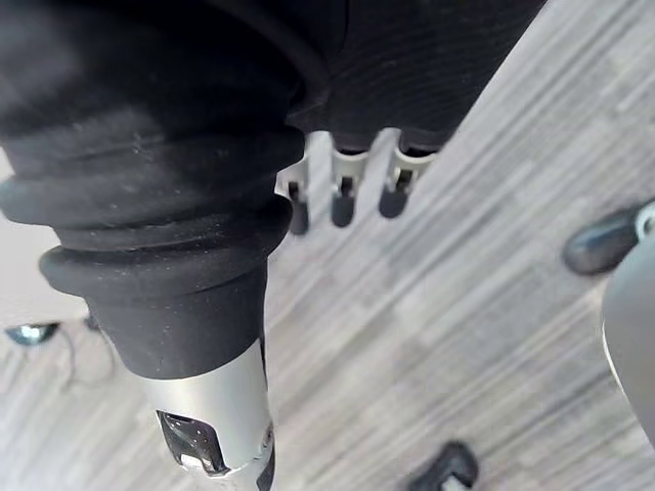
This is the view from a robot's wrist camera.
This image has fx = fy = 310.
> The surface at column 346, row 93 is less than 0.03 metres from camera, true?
no
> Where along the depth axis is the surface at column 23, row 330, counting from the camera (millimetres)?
940 millimetres
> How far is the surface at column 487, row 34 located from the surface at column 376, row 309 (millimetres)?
483 millimetres
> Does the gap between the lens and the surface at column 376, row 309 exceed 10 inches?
yes
